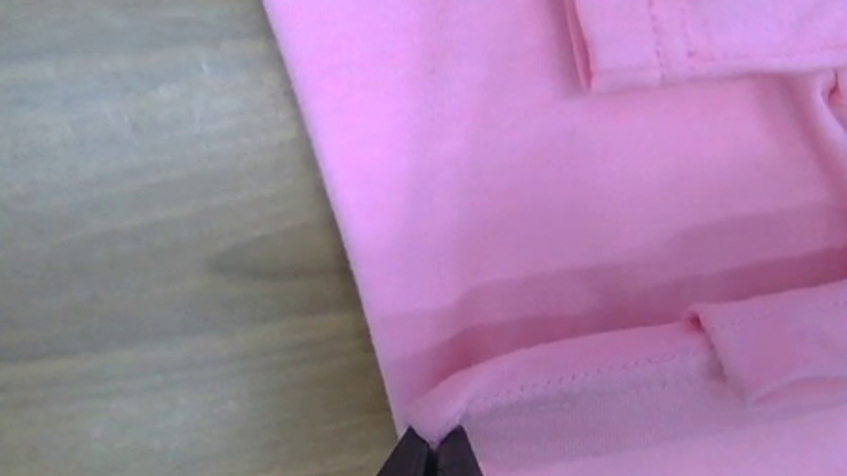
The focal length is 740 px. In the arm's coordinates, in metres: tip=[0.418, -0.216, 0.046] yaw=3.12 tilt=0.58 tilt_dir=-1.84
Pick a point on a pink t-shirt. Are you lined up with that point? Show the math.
Pink t-shirt: at (694, 167)
Where the gripper would land: (424, 402)
Offset right in the picture ≈ 0.059 m
Offset up in the picture ≈ 0.051 m
Picture right, in the arm's axes = (cos(yaw), sin(yaw)) = (cos(3.12), sin(3.12)) = (-1.000, 0.022)
Picture up, in the arm's axes = (-sin(yaw), cos(yaw)) = (-0.022, -1.000)
Move = offset right × picture right + offset up × picture up = 0.059 × (-1.000, 0.022) + 0.051 × (-0.022, -1.000) = (-0.060, -0.050) m
New position = tip + move = (0.418, -0.216) + (-0.060, -0.050) = (0.358, -0.266) m
Length of the move = √((-0.060)² + (-0.050)²) = 0.078 m
Lined up (within 0.02 m)? 0.078 ≥ 0.02, so no
